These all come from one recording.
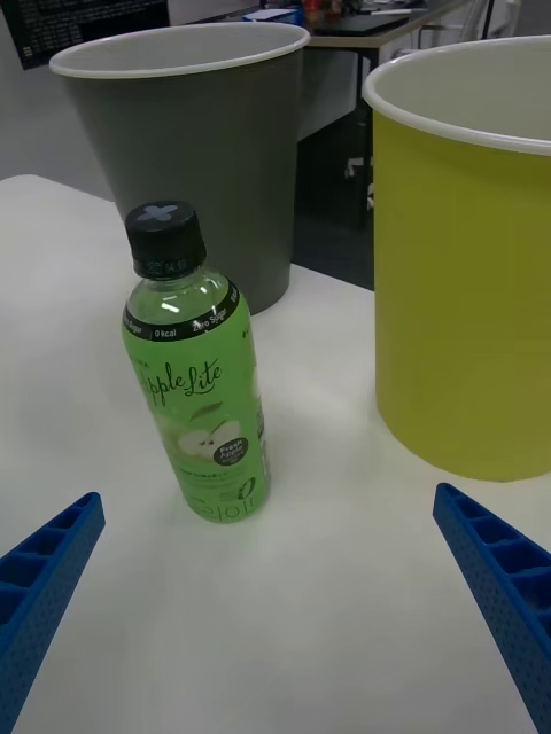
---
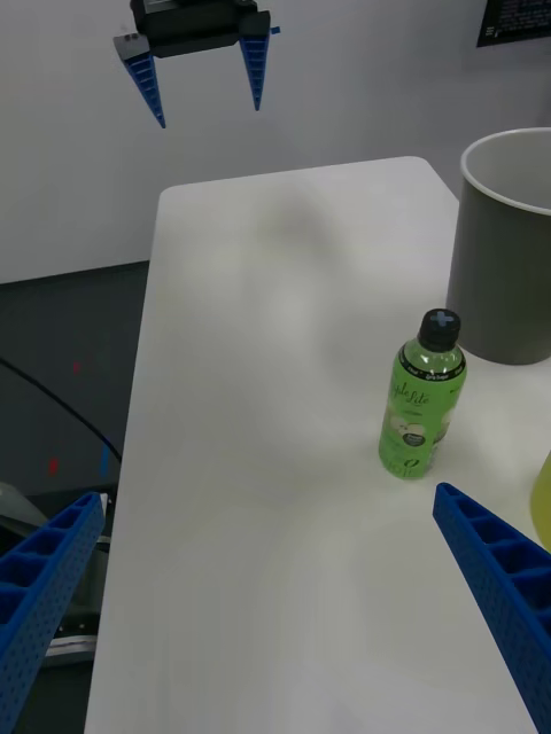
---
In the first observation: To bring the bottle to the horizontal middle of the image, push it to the right.
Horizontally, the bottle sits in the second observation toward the right.
